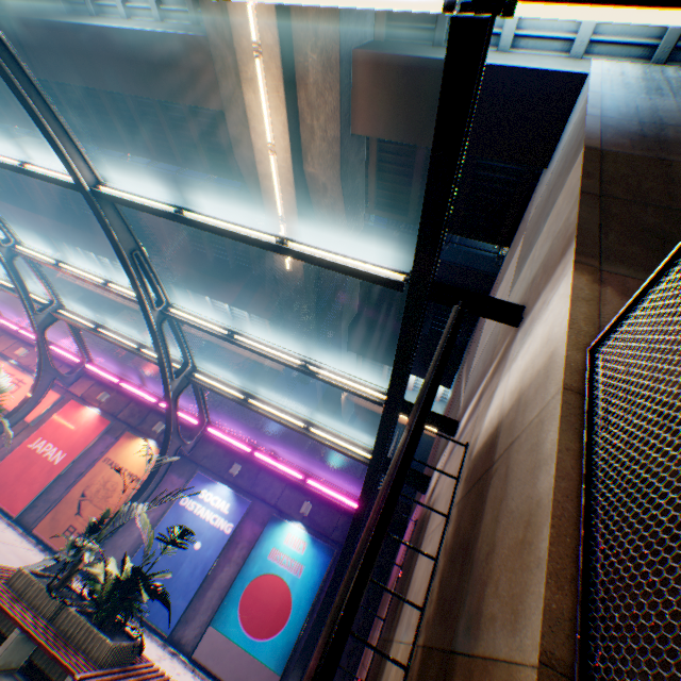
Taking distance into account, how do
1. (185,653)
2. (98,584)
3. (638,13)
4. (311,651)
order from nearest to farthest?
(638,13) → (98,584) → (311,651) → (185,653)

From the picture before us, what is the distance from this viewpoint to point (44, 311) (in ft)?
44.5

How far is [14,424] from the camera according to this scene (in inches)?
553

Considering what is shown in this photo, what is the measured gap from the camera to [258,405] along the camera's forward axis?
36.7 feet

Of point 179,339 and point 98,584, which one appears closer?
point 98,584

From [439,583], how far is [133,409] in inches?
626

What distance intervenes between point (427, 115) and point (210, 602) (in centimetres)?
1641

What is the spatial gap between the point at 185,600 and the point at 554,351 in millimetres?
13486

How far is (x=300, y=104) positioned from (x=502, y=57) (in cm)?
558

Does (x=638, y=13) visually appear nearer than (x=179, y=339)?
Yes

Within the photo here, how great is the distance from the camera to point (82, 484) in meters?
13.3

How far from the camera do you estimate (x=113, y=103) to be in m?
16.7

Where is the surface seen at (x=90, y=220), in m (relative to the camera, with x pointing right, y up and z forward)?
(-18.15, 8.71, 24.77)

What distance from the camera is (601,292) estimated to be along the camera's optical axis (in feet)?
9.47

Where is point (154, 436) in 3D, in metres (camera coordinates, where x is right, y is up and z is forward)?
(-8.02, -4.16, 14.71)

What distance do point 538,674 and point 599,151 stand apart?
5962 millimetres

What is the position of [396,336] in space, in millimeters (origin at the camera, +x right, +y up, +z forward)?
(2858, 191, 17422)

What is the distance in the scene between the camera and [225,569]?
1162cm

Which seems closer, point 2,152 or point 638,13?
point 638,13

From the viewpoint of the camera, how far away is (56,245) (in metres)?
30.7

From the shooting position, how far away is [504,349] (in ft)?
16.7

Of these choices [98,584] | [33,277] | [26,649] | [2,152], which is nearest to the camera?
[26,649]

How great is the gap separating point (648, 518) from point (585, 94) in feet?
27.7
